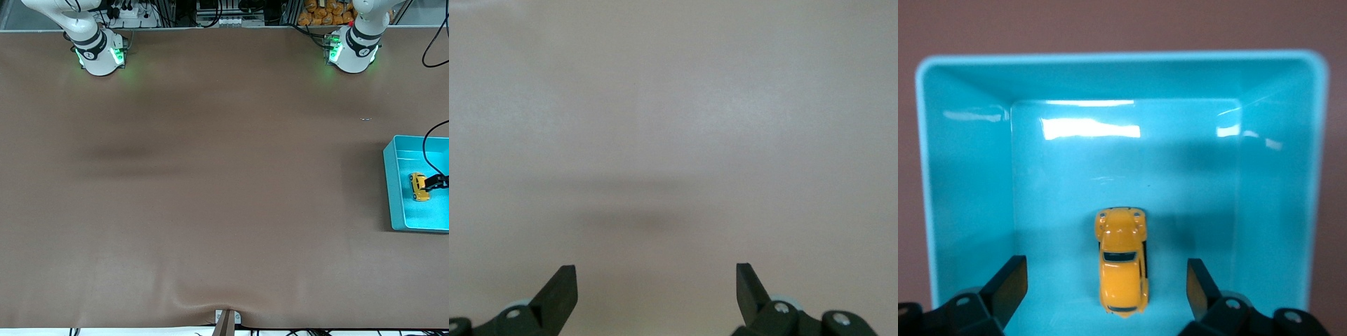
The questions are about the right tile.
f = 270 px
[request] Tell me how long the car at <1122, 269> is, end to end.
[reply] 101 mm
[request] To grasp the car at <1122, 269>, what opening width is needed?
[reply] 43 mm
[request] Compute the depth of the car at <1122, 269> in camera coordinates.
[reply] 238 mm
